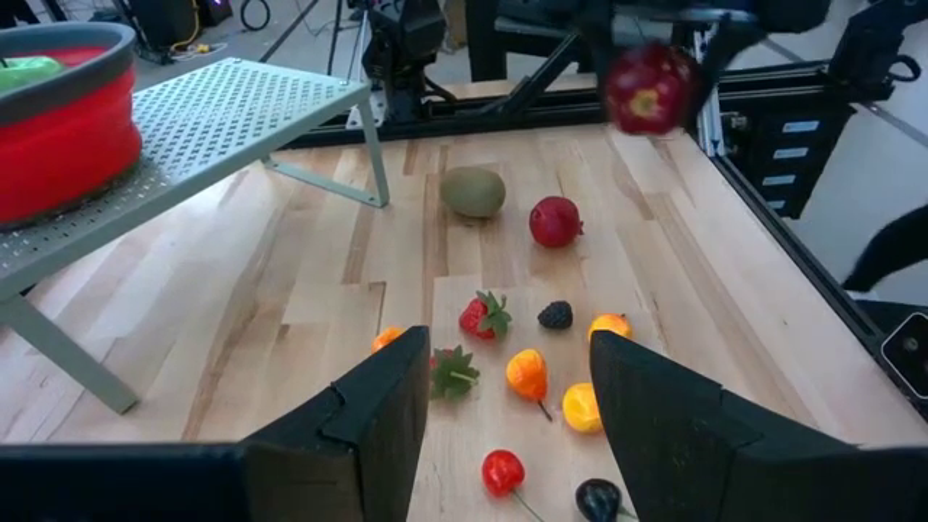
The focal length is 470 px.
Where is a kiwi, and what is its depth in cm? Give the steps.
Pixel: (471, 183)
Edge pixels: (440, 192), (505, 192)
Span in the image = 505 − 440 = 65 px
Actual span ≈ 6.7 cm
Depth = focal length × actual span / span in the image = 470 × 6.7 / 65 = 48.4 cm
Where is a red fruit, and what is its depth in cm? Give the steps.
Pixel: (556, 224)
Edge pixels: (543, 199), (566, 244)
Span in the image = √((566 − 543)² + (244 − 199)²) = 51 px
Actual span ≈ 4.6 cm
Depth = focal length × actual span / span in the image = 470 × 4.6 / 51 = 42.4 cm
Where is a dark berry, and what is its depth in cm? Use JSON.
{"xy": [556, 318], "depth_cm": 36.4}
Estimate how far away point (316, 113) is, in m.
0.397
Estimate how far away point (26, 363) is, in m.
0.391
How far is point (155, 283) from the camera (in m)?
0.455
